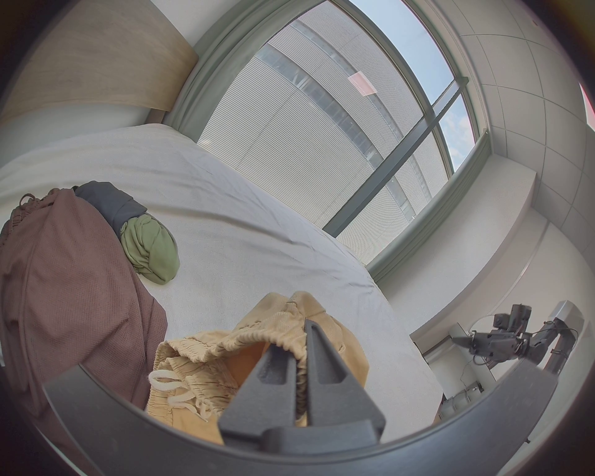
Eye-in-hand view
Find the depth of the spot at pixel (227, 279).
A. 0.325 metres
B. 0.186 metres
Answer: A.
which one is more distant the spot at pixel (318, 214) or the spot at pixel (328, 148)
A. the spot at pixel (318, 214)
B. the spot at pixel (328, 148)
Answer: A.
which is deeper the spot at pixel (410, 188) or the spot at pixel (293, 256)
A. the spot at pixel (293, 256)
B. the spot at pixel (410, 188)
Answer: B.
